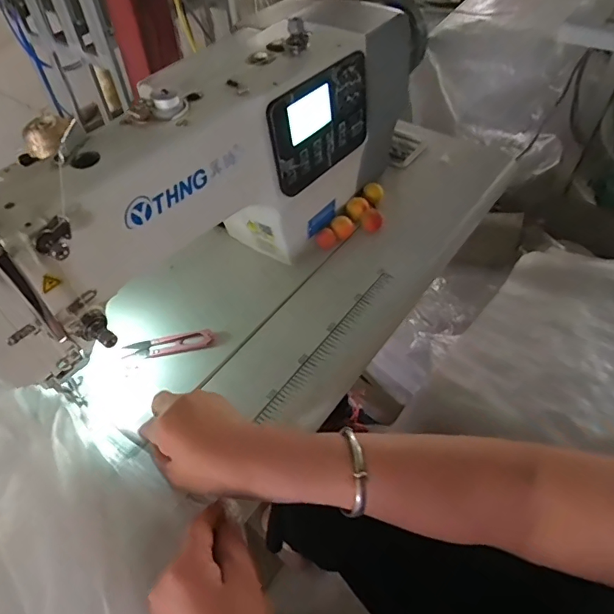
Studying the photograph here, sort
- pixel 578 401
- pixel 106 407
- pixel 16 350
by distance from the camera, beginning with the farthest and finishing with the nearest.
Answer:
1. pixel 578 401
2. pixel 106 407
3. pixel 16 350

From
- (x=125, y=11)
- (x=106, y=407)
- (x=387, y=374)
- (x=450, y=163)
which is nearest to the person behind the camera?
(x=106, y=407)

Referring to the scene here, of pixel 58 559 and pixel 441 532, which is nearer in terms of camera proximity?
pixel 58 559

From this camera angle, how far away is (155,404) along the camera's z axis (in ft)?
1.37

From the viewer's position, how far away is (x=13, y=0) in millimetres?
1478

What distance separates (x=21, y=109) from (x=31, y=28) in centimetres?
75.5

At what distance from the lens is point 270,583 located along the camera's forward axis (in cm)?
88.8

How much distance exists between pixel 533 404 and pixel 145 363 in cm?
59.9

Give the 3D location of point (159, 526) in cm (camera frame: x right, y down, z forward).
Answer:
(-12.2, 17.9, 38.7)

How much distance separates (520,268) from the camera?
0.98 meters

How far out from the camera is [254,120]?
0.41 metres

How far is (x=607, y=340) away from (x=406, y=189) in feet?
1.51

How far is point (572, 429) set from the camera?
0.73 meters

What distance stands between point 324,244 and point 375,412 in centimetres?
64.2

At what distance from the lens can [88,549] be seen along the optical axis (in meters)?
0.35

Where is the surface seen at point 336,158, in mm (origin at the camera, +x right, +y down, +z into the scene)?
(32, -163, 507)

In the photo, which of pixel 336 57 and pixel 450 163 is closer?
pixel 336 57

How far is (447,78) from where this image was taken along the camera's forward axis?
59.06 inches

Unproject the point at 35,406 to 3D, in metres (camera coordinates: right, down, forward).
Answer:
(-0.261, 0.095, 0.439)

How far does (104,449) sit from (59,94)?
1.81 meters

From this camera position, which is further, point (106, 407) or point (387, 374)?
point (387, 374)

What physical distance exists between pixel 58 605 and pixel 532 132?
142.1 cm

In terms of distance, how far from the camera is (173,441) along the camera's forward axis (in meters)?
0.37
